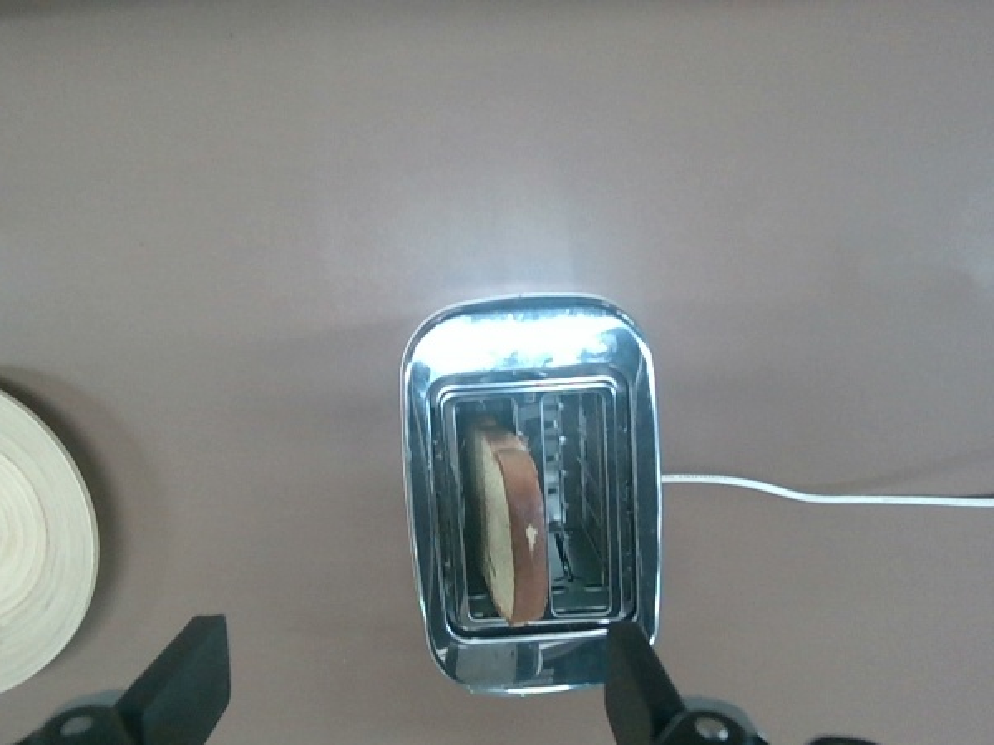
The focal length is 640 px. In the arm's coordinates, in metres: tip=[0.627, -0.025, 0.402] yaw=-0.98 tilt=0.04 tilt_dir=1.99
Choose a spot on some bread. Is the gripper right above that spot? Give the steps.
Bread: at (505, 480)
Going straight down, the gripper lands at: (460, 457)
Error right in the picture ≈ 0.026 m
Error up in the picture ≈ -0.003 m
Picture right, in the arm's axes = (cos(yaw), sin(yaw)) = (cos(-0.98), sin(-0.98)) = (0.557, -0.830)
Picture up, in the arm's axes = (-sin(yaw), cos(yaw)) = (0.830, 0.557)
Move = error right × picture right + error up × picture up = 0.026 × (0.557, -0.830) + (-0.003) × (0.830, 0.557) = (0.012, -0.023) m
Target = tip + move = (0.627, -0.025) + (0.012, -0.023) = (0.639, -0.048) m
Length of the move = √(0.012² + (-0.023)²) = 0.026 m
Lined up (within 0.02 m)? 0.026 ≥ 0.02, so no
